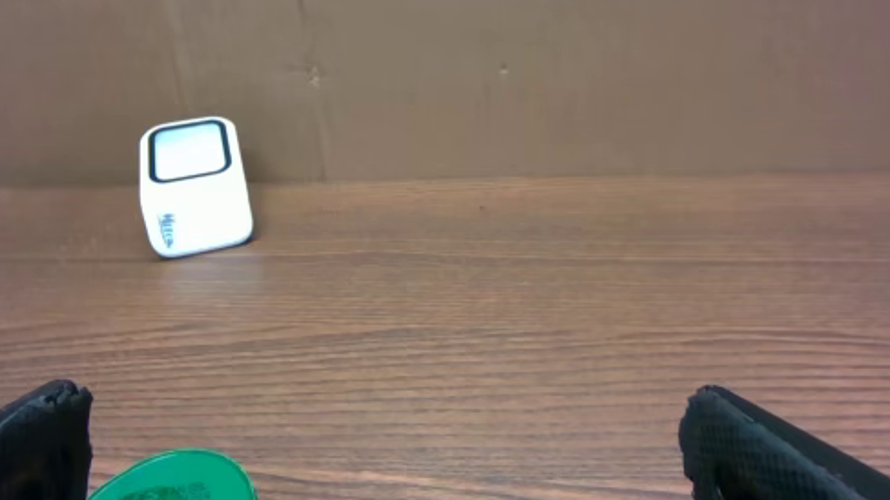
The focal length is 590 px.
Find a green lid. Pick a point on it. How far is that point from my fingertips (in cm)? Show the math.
Where the fingertips would meet: at (400, 414), depth: about 9.5 cm
Green lid: at (185, 489), depth: about 20.7 cm
Ahead = object depth - fingertip depth = 20.7 - 9.5 = 11.2 cm
Right of the fingertips: about -7.6 cm
Down from the fingertips: about 6.8 cm
Distance = sqrt(ahead^2 + right^2 + down^2) = sqrt(11.2^2 + (-7.6)^2 + 6.8^2) = 15.1 cm
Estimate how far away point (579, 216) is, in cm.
53.9
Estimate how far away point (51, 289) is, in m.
0.493
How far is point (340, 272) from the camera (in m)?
0.485
